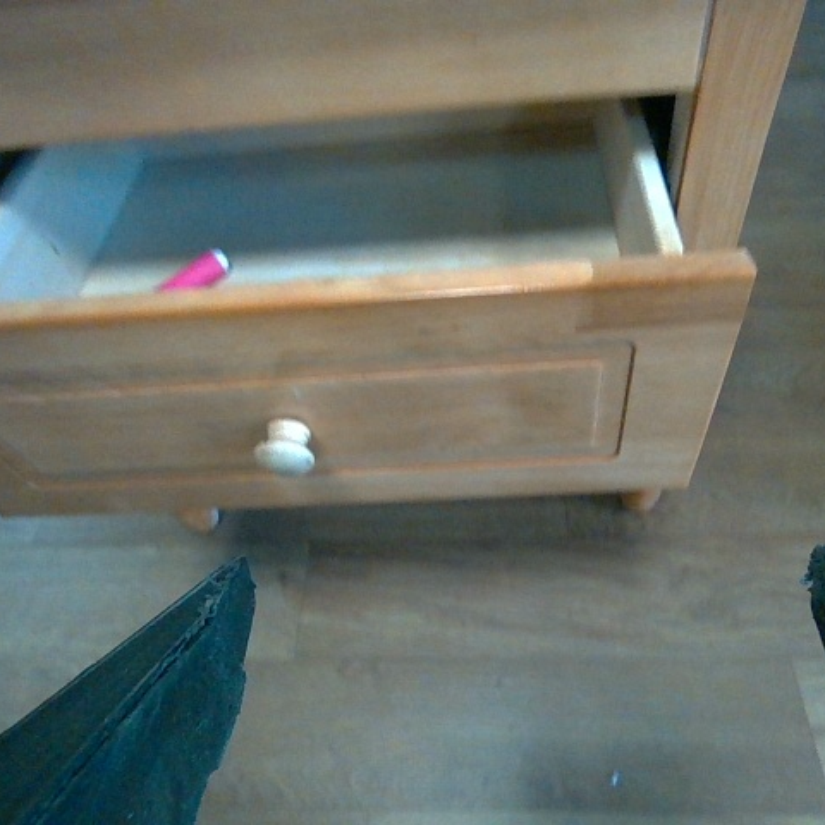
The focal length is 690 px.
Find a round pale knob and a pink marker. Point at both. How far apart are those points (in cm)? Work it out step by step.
Round pale knob: at (284, 454), depth ≈ 29.4 cm
Pink marker: at (208, 267), depth ≈ 41.8 cm
Offset across the image ≈ 13.5 cm
Depth offset = 41.8 - 29.4 = 12.4 cm
Total distance = sqrt(offset across the image^2 + depth offset^2) = sqrt(13.5^2 + 12.4^2) = 18.3 cm
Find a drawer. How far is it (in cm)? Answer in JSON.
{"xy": [459, 293], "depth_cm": 24.4}
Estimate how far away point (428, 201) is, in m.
0.450
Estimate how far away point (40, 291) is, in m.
0.390
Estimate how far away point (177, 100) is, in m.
0.298
